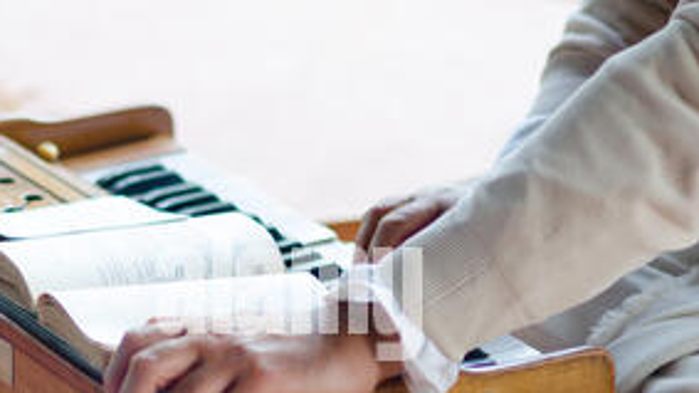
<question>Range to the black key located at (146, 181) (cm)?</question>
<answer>171</answer>
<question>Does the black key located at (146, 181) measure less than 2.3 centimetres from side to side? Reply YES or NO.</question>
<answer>YES</answer>
